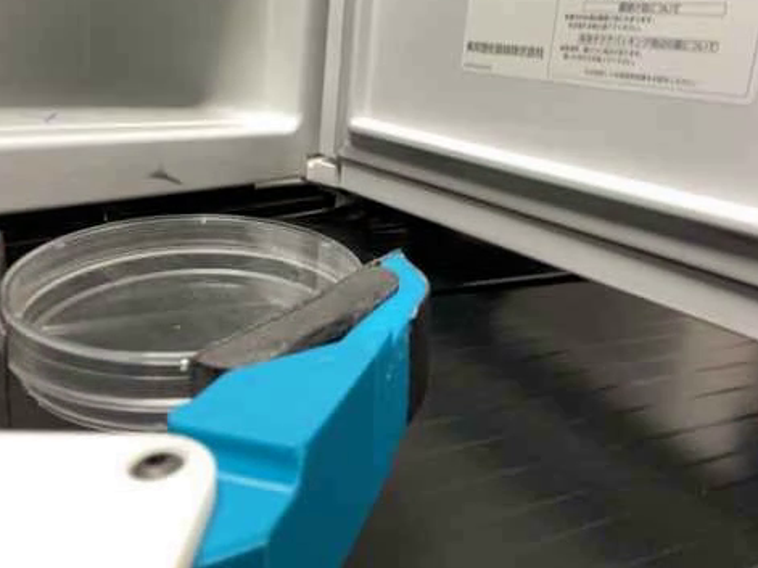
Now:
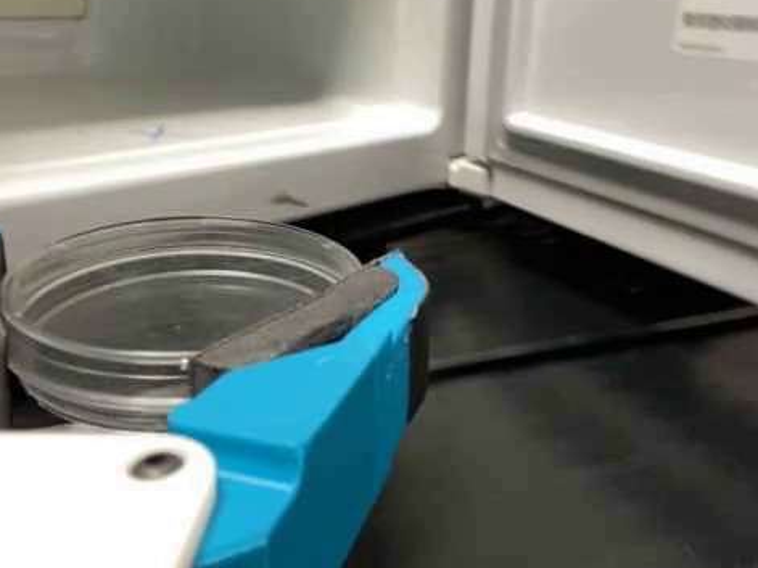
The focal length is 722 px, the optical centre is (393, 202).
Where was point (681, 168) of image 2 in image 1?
[463, 153]
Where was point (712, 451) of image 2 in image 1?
[472, 350]
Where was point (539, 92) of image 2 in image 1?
[375, 102]
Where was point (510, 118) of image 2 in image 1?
[353, 121]
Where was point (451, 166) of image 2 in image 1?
[308, 164]
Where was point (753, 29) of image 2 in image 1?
[507, 53]
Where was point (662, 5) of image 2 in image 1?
[454, 35]
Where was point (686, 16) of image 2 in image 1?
[469, 44]
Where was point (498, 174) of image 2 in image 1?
[344, 168]
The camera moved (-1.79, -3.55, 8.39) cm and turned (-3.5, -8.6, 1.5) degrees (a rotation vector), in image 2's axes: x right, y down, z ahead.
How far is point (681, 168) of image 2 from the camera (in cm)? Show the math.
Same point in image 1: (463, 153)
Lens distortion: small
Without the rotation = (463, 153) rotated by (3.5, 8.6, -1.5) degrees = (574, 103)
Shift in x = 574 - 681 = -107 px
Pixels from centre = 574 - 393 = 181 px
Depth = (focal length · move right - pixels from centre · move ahead) / shift = (722 · (-1.79) - 181 · 8.39) / (-107) = (-1292.38 - 1518.59) / (-107) = -2810.97 / (-107) = 26.3 cm
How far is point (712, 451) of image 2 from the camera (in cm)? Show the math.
Same point in image 1: (472, 350)
Lens distortion: small
Without the rotation = (472, 350) rotated by (3.5, 8.6, -1.5) degrees = (586, 304)
Shift in y = 304 - 451 = -147 px
Pixels from centre = 304 - 202 = 102 px
Depth = (focal length · move down - pixels from centre · move ahead) / shift = (722 · (-3.55) - 102 · 8.39) / (-147) = (-2563.1 - 855.78) / (-147) = -3418.88 / (-147) = 23.3 cm
